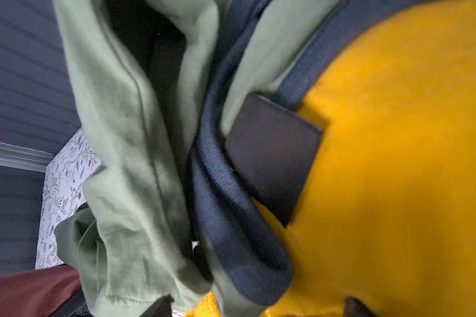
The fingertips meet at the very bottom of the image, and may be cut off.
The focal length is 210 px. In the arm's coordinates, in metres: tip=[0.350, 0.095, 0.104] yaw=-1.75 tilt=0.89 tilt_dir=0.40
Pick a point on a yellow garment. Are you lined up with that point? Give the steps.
Yellow garment: pixel (457, 54)
Where the gripper would land if lowered vertically: (256, 308)
Offset right in the picture ≈ 0.076 m
Offset up in the picture ≈ 0.071 m
Picture right, in the arm's axes = (cos(yaw), sin(yaw)) = (cos(-1.75), sin(-1.75)) = (-0.178, -0.984)
Picture up, in the arm's axes = (-sin(yaw), cos(yaw)) = (0.984, -0.178)
Move = offset right × picture right + offset up × picture up = 0.076 × (-0.178, -0.984) + 0.071 × (0.984, -0.178) = (0.056, -0.087) m
Goal = tip + move = (0.350, 0.095) + (0.056, -0.087) = (0.406, 0.008) m
Distance to move = √(0.056² + (-0.087)²) = 0.103 m
Lined up (within 0.02 m)? 0.103 ≥ 0.02, so no
